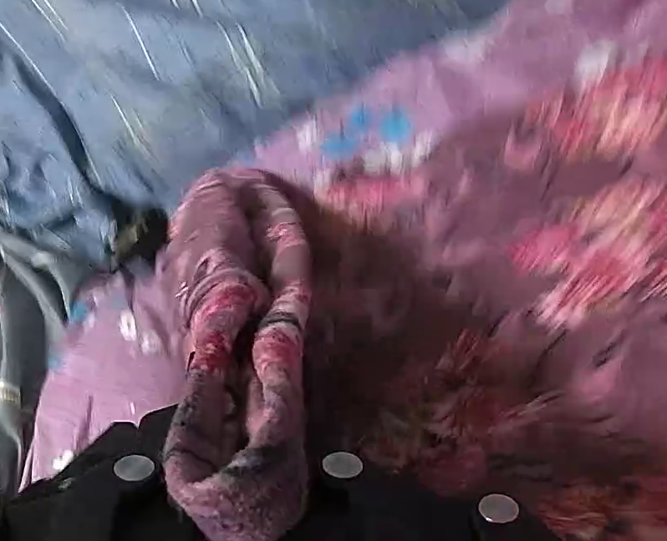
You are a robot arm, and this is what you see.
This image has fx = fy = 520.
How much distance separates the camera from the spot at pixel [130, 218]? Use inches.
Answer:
20.0 in
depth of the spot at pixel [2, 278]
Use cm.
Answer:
50.2 cm
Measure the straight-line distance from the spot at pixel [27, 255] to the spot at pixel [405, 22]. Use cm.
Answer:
48.3 cm
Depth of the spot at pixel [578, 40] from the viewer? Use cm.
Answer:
23.0 cm
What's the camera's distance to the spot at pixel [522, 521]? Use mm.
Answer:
75 mm
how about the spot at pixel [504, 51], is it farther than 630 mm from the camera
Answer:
no
